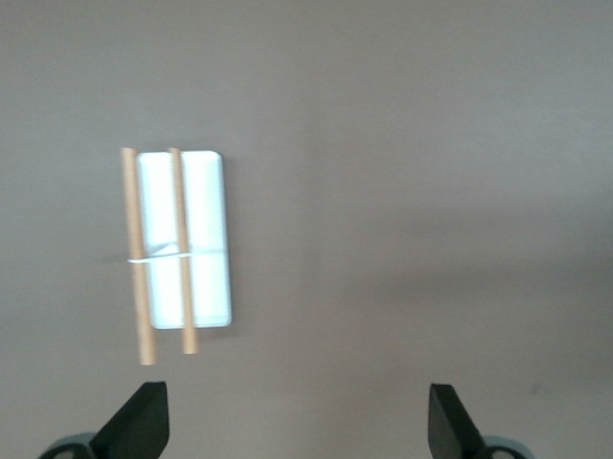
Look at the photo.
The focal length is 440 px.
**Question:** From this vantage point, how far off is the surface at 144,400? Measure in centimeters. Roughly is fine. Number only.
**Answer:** 14

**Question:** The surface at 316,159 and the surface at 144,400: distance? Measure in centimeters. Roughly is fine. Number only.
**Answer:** 49

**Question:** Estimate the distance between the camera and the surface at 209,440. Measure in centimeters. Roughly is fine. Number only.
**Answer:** 64

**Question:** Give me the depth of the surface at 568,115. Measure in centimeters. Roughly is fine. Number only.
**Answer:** 60

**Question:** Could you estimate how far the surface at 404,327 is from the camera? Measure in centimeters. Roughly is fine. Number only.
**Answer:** 63

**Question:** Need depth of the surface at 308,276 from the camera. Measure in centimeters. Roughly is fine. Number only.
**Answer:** 62

